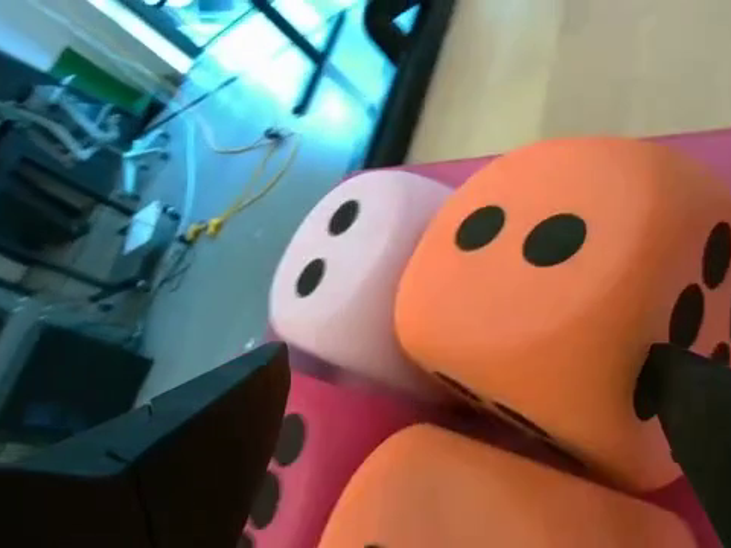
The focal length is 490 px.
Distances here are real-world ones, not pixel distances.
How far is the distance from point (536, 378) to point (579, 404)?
11 millimetres

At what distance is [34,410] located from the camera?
224.1 cm

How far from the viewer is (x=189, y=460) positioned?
0.239 feet

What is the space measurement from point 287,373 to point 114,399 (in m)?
2.652

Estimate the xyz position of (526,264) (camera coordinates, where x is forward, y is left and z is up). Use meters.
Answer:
(0.111, -0.037, 0.002)

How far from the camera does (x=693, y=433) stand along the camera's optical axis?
84 millimetres

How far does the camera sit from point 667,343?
0.320ft

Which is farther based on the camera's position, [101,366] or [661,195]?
[101,366]

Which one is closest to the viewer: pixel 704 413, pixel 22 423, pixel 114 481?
pixel 114 481

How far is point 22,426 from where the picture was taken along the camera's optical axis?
2208 millimetres

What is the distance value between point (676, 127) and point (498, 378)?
0.177 metres

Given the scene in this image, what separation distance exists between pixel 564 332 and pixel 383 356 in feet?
0.188

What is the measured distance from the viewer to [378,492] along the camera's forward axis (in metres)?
0.124

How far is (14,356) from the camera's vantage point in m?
2.271

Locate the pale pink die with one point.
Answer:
[344, 282]

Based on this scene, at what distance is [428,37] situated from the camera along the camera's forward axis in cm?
37.7

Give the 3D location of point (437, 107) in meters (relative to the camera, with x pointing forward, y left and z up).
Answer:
(0.341, -0.051, 0.116)

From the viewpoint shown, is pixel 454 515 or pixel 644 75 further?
pixel 644 75
